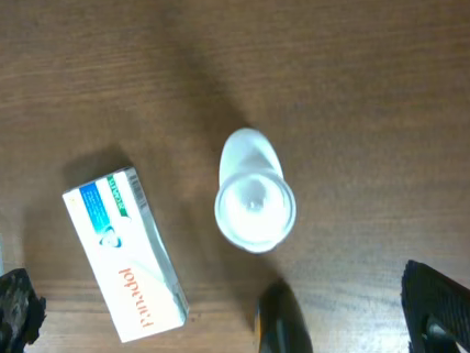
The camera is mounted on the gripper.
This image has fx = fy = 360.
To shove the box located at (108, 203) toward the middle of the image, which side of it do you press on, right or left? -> left
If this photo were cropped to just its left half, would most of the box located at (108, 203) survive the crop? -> yes
